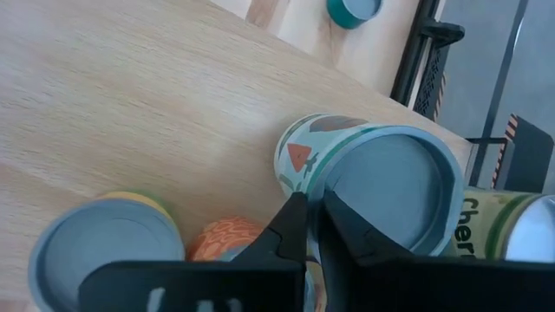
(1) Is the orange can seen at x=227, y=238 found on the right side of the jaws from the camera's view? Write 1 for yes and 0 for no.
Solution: 0
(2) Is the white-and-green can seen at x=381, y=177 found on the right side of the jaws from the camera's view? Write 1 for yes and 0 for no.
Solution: 1
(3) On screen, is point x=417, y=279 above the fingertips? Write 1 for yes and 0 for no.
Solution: 0
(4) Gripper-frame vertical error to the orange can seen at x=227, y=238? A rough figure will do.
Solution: down by 3 centimetres
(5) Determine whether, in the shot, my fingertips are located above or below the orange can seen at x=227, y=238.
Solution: above
